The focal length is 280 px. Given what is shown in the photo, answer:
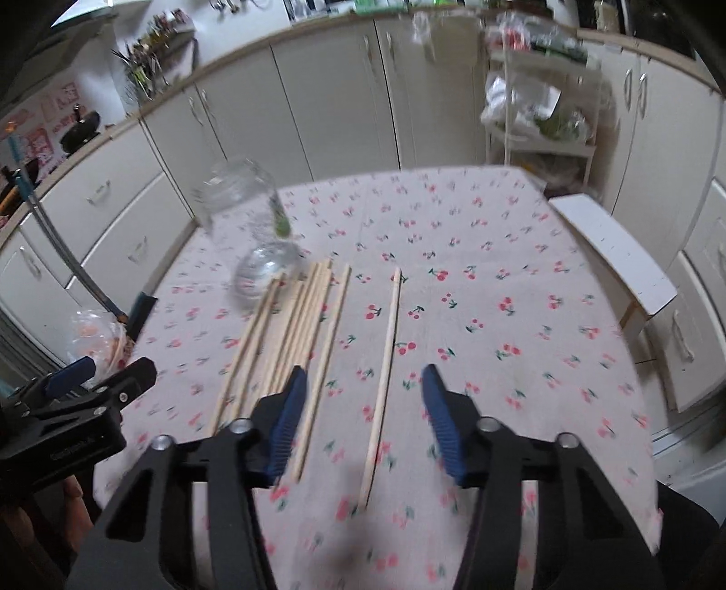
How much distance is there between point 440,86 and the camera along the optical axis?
0.72 m

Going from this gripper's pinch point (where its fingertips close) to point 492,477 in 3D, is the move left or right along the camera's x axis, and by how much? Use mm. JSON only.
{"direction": "right", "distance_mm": 31}

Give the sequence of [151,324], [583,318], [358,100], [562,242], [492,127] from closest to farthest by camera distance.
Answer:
[583,318], [562,242], [151,324], [492,127], [358,100]

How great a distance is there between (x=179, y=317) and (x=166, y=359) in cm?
5.8

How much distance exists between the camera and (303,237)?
32.4 cm

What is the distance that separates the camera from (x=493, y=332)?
19.8cm

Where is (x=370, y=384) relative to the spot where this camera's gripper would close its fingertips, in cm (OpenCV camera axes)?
(0.3, 2.1, 6.5)

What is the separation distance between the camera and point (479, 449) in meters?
0.07

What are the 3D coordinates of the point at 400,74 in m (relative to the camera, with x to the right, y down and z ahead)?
(0.123, -0.783, 0.708)

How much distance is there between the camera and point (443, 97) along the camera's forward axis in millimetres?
752

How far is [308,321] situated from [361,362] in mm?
64

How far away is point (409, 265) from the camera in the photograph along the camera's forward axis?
0.26 meters

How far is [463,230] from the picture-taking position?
0.902ft

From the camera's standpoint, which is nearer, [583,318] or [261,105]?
[583,318]

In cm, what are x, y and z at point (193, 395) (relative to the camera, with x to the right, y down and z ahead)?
(-15.7, 8.4, 21.1)

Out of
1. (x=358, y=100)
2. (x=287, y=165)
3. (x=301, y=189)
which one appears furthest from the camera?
(x=287, y=165)

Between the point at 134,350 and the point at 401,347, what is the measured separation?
0.33 metres

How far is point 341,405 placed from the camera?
0.617ft

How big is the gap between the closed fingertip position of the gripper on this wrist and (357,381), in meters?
0.07

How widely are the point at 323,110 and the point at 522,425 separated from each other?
1102 mm

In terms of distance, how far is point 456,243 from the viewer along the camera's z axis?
0.871 feet

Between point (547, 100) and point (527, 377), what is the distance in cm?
78.8

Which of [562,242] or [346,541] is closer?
[346,541]

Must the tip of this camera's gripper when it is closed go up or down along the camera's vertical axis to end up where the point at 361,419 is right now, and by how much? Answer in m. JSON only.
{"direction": "down", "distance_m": 0.042}

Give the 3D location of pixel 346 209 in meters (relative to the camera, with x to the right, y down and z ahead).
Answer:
(-0.023, -0.120, 0.342)

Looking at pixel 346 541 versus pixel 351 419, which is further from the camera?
pixel 351 419

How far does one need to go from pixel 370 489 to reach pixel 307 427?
63mm
